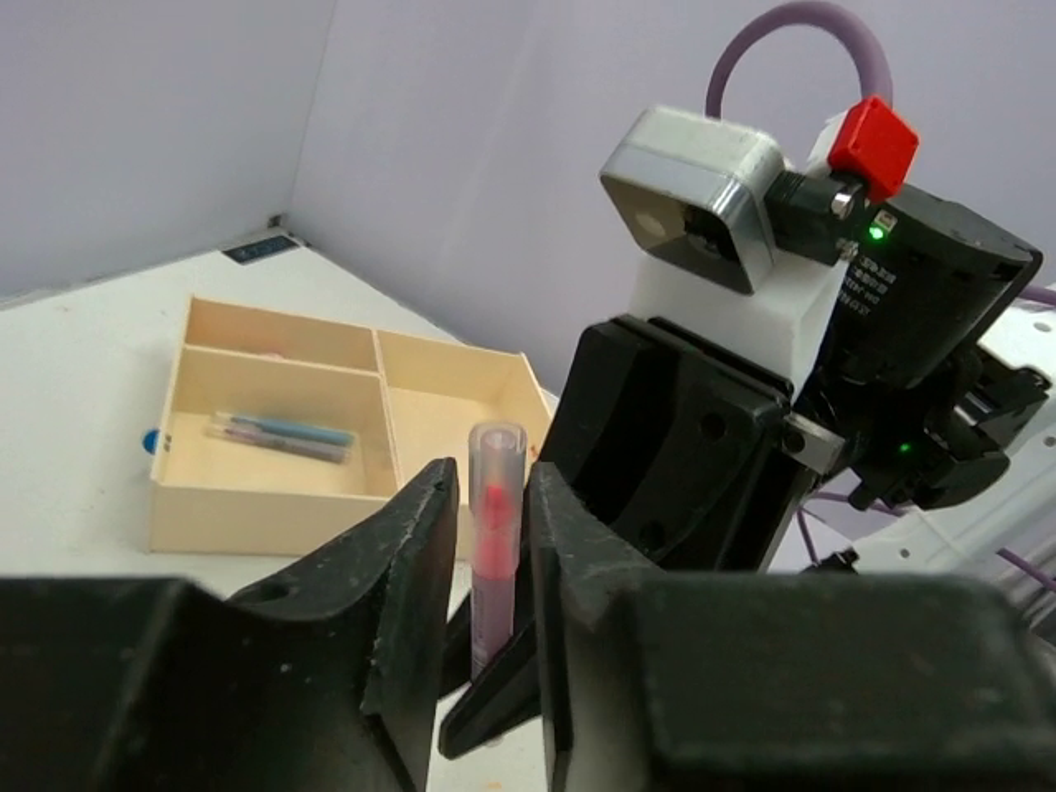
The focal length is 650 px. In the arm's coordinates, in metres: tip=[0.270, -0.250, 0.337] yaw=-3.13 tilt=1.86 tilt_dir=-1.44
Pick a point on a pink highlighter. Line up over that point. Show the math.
Pink highlighter: at (497, 444)
Where the gripper would land: (492, 475)
Gap right in the image ≈ -0.003 m
Gap up in the image ≈ -0.005 m (measured in the arm's xy plane; from this camera angle, the point appears above the landing spot)
Image right, in the arm's axes = (cos(yaw), sin(yaw)) = (cos(-3.13), sin(-3.13)) = (-1.000, -0.012)
Image up, in the arm's axes = (-sin(yaw), cos(yaw)) = (0.012, -1.000)
Move = gap right · image right + gap up · image up = -0.003 · (-1.000, -0.012) + (-0.005) · (0.012, -1.000) = (0.003, 0.005) m
Target = tip + move = (0.270, -0.250) + (0.003, 0.005) = (0.273, -0.245) m
Distance to move = √(0.003² + 0.005²) = 0.006 m
Lined up before moving (within 0.02 m)? 0.006 < 0.02, so yes
